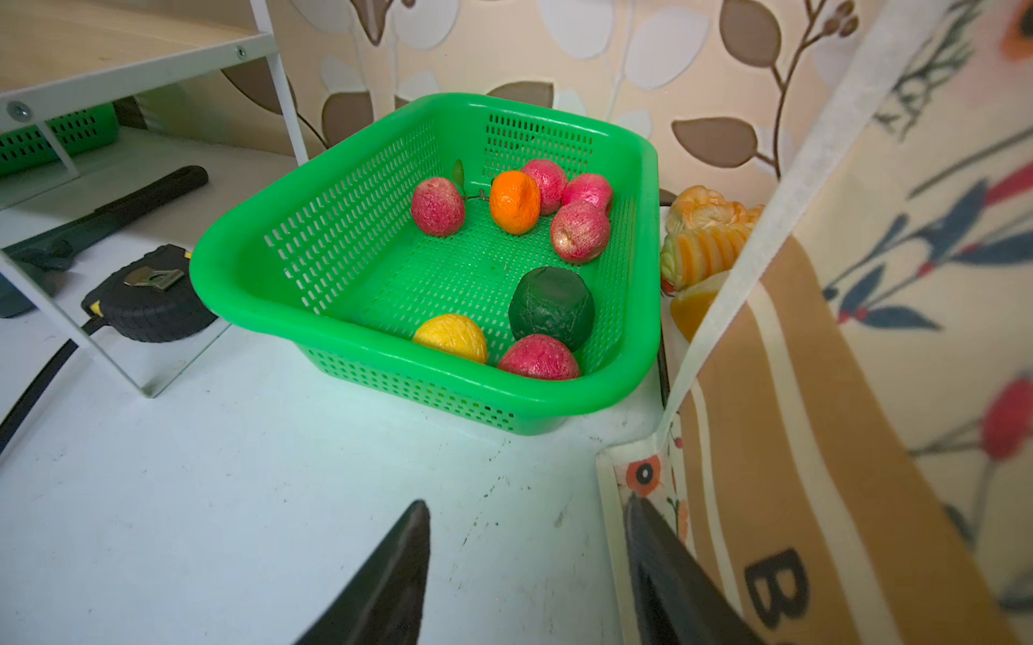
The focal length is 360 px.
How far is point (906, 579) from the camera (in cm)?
6.8
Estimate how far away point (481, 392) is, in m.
0.163
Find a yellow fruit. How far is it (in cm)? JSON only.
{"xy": [450, 332], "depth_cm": 23.0}
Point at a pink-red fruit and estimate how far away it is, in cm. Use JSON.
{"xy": [439, 209], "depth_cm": 36.1}
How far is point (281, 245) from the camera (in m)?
0.243
